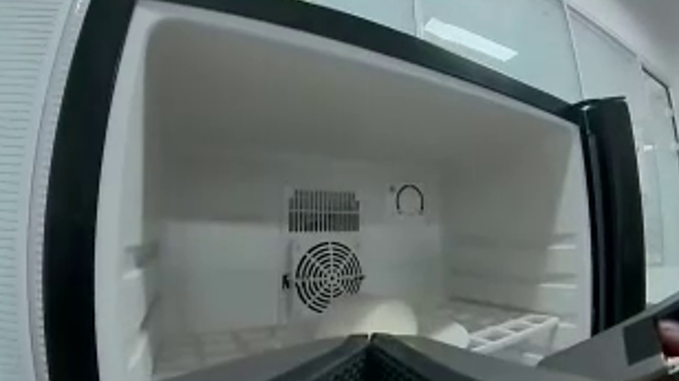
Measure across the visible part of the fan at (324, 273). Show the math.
True span ≈ 7.4 cm
Edges: (296, 290), (356, 256)
Span in pixels = √((356 - 296)² + (290 - 256)²) = 69 px
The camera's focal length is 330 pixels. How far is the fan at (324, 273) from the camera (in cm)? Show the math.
Depth = focal length × true span / span in pixels = 330 × 7.4 / 69 = 35.4 cm
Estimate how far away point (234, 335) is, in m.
0.272
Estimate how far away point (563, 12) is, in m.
1.629
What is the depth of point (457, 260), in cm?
40.8
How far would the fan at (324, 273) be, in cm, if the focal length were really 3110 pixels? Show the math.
Depth = focal length × true span / span in pixels = 3110 × 7.4 / 69 = 333.5 cm
